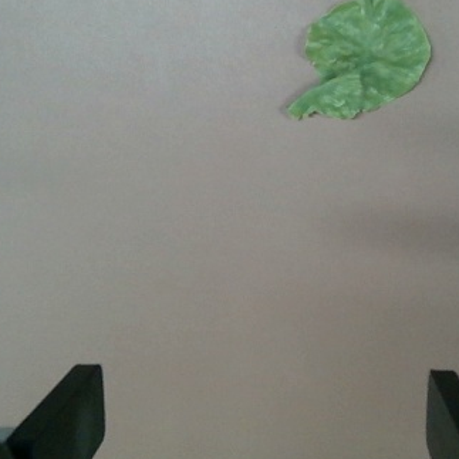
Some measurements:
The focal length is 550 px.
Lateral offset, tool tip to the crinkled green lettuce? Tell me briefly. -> Roughly 74 millimetres right.
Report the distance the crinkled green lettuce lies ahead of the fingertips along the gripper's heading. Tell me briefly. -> Approximately 376 millimetres.
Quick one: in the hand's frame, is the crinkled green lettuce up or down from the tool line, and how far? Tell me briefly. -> Just 164 millimetres up.
